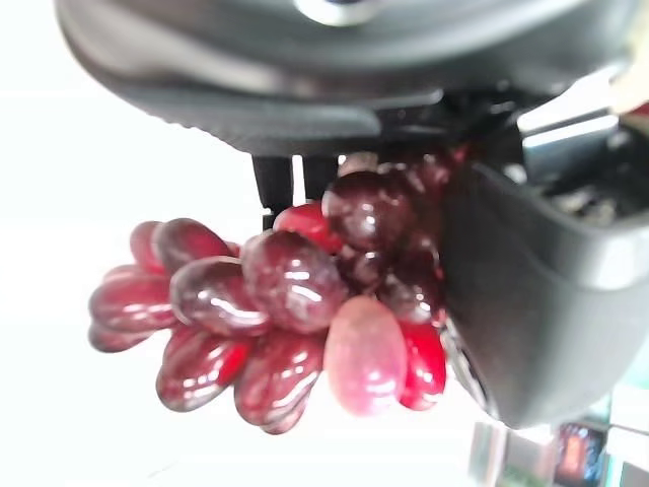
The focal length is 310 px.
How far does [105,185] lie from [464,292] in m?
0.581

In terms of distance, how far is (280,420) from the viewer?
77 millimetres

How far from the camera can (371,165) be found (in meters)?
0.086

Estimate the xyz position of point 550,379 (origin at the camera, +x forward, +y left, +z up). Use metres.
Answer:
(0.061, -0.041, -0.025)

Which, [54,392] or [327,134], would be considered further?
[54,392]

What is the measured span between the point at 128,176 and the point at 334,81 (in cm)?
57.9

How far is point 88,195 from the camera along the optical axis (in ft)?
1.535

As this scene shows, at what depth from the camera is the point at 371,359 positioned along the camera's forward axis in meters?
0.066

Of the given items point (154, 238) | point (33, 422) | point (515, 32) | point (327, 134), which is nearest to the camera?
point (515, 32)

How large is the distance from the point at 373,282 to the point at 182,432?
0.722 meters

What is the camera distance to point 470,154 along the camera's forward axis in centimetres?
6.2

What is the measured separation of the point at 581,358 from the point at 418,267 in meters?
0.036

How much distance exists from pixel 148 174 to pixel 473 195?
59.5 cm

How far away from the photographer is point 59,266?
45.0cm

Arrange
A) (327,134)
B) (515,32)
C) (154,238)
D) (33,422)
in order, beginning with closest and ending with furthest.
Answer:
(515,32), (327,134), (154,238), (33,422)

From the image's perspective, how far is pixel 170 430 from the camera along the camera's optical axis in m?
0.602

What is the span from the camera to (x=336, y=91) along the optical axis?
50 millimetres

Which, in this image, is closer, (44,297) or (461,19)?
(461,19)

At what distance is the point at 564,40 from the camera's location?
1.64 inches

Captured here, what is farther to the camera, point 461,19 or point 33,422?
point 33,422

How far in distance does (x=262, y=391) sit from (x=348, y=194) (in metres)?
0.051

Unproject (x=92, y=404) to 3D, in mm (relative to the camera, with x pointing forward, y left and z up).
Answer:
(497, 401, -245)

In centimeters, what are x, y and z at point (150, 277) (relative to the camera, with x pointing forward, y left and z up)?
(9.2, 5.7, -0.7)
